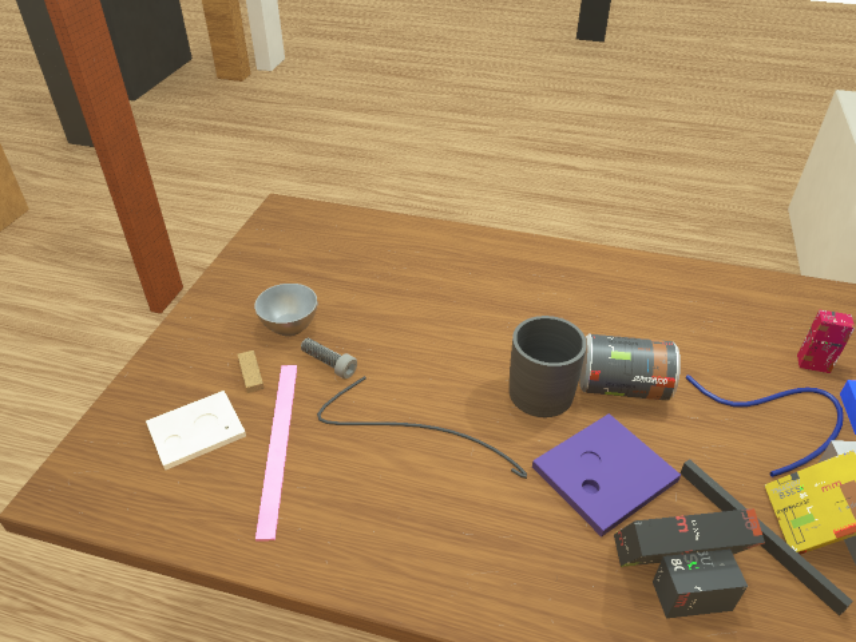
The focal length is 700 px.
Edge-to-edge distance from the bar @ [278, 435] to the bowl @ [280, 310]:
0.048 m
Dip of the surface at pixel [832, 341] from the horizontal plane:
90 degrees
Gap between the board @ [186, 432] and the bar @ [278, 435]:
0.030 m
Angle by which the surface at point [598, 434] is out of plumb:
90 degrees
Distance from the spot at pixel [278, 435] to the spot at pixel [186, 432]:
0.109 m
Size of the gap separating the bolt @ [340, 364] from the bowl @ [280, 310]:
0.020 m
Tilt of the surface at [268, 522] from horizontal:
1 degree
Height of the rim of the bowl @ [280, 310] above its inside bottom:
0.040 m
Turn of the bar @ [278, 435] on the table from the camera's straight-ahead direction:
3 degrees
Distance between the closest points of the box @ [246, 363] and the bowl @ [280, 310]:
0.035 m
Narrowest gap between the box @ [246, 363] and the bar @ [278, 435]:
0.018 m
